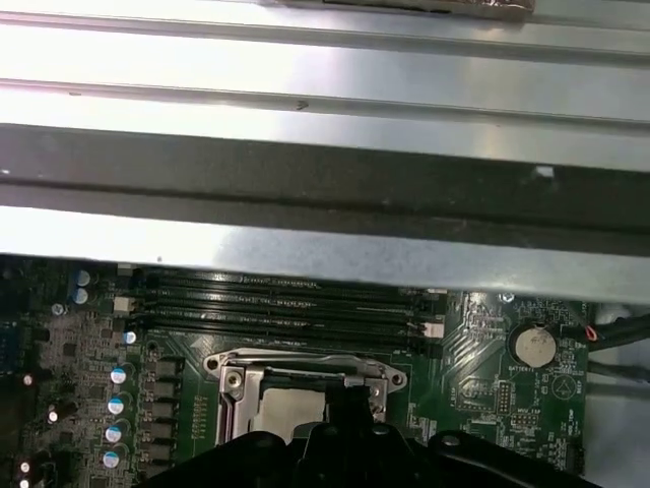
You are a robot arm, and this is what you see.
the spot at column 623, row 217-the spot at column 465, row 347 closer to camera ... the spot at column 623, row 217
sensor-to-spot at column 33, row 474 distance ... 194 millimetres
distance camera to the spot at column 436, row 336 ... 186 millimetres
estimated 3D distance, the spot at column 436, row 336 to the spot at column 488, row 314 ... 36 millimetres
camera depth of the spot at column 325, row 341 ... 202 millimetres
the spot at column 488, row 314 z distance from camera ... 203 millimetres
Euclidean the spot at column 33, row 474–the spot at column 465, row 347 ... 221 millimetres
